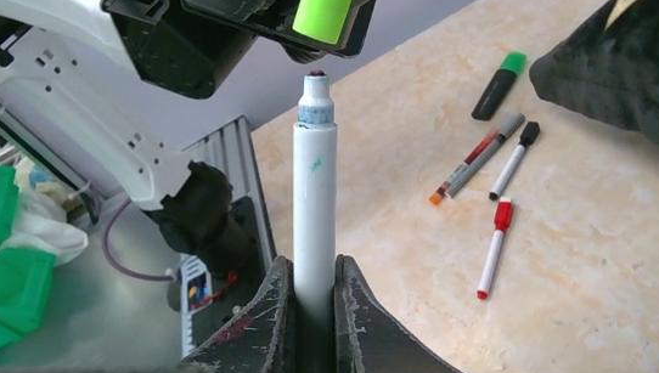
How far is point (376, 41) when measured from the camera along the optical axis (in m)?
0.87

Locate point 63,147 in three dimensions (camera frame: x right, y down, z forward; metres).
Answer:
(-0.425, -0.062, 0.843)

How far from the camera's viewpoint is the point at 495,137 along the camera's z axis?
584mm

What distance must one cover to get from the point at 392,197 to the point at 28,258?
1.856 feet

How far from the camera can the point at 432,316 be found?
19.23 inches

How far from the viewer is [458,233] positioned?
1.756 feet

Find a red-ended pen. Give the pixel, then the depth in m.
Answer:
(494, 256), 0.492 m

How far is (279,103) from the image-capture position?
2.928 ft

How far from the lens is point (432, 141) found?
0.64m

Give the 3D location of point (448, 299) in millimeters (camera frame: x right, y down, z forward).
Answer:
(112, 106, 492)

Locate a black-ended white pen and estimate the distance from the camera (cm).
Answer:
(516,157), 55.2 cm

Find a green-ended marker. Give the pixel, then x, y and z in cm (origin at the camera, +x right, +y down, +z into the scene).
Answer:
[501, 79], at (20.8, -12.9, 63.4)

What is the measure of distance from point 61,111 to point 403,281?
35.9 cm

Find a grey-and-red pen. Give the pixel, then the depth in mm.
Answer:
(477, 157), 578 mm

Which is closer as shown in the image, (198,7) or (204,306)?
(198,7)

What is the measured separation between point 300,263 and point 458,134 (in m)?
0.54

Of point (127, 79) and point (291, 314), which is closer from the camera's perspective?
point (291, 314)

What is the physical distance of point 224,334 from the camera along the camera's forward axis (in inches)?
3.53

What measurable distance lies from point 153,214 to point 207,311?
0.14 m

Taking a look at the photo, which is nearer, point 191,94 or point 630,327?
point 191,94

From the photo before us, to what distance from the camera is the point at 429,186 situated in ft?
1.96
